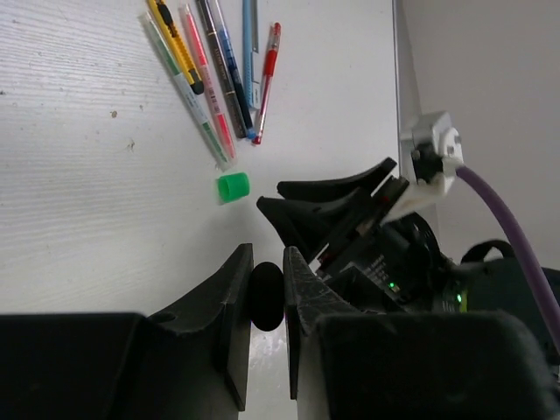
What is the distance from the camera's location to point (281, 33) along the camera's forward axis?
16.39 inches

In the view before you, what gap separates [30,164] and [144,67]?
120 mm

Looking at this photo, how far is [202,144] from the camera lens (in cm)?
33.5

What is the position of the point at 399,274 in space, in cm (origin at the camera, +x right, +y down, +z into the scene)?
(9.0, 4.6, 26.2)

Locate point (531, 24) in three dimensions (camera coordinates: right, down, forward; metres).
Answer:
(0.446, -0.340, 0.608)

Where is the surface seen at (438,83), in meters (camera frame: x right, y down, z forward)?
(0.327, -0.275, 0.711)

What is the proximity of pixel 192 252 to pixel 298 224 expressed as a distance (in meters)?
0.109

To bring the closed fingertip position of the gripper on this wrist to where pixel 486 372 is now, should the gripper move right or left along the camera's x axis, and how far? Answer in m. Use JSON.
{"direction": "right", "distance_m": 0.024}

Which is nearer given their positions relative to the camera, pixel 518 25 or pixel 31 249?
pixel 31 249

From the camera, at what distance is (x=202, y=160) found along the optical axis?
335 millimetres

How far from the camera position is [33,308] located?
233 mm

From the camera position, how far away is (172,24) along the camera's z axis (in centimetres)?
30.0

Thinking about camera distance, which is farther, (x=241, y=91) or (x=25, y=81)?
(x=241, y=91)

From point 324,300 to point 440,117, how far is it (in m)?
0.184

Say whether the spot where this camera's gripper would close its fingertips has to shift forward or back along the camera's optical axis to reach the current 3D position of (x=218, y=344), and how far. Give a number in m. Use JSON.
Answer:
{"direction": "back", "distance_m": 0.084}

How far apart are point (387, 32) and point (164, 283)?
0.610 meters

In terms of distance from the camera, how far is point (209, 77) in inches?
12.98

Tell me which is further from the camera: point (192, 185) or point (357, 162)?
point (357, 162)

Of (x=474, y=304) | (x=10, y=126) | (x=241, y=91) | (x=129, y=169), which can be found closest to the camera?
(x=474, y=304)

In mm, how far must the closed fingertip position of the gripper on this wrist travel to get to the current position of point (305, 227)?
150

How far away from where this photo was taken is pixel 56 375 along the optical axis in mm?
31

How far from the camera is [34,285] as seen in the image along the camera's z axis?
0.233 meters

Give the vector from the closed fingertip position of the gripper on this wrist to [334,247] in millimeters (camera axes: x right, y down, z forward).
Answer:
(47, 9, 123)

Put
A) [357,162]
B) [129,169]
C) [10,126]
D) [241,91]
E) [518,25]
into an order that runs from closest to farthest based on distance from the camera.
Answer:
1. [10,126]
2. [129,169]
3. [241,91]
4. [357,162]
5. [518,25]

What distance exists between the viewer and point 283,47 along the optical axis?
422 millimetres

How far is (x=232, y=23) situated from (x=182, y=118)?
0.417ft

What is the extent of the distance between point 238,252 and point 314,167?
358mm
